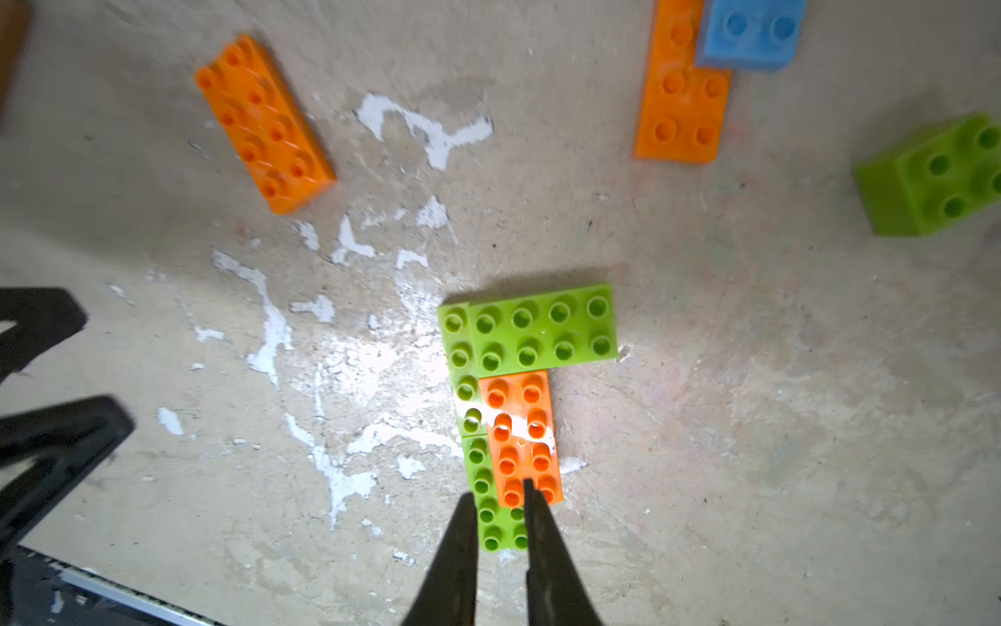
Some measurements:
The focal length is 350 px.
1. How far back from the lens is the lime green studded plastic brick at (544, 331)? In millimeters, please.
154 millimeters.
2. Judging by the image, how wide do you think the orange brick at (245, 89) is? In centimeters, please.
3.3 centimeters.
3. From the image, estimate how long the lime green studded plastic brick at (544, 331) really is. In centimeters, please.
7.8 centimeters.
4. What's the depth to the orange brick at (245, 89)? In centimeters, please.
15.3 centimeters.
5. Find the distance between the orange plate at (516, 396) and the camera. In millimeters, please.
163 millimeters.
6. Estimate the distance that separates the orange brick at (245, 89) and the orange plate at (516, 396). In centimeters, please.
17.4 centimeters.
